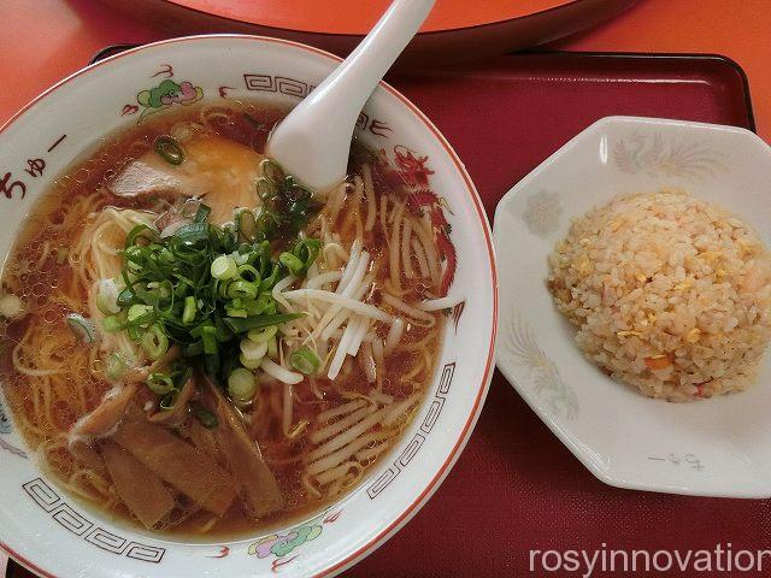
Measured from the camera, the sliced chashu pork seen at [198, 176] is 14.8in away.
The camera is separated from point [622, 279] by 15.7in.
The camera sees point [300, 391] at a depth of 14.3in.
Along the camera's viewing axis, point [229, 417] is 13.9in out.
